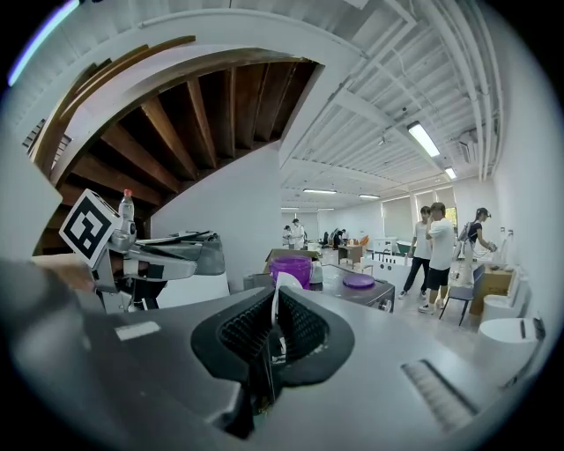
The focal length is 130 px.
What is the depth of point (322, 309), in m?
0.07
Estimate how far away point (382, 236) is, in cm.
429.4
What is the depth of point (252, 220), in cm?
170.2
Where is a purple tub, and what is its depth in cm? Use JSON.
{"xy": [296, 265], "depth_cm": 45.0}
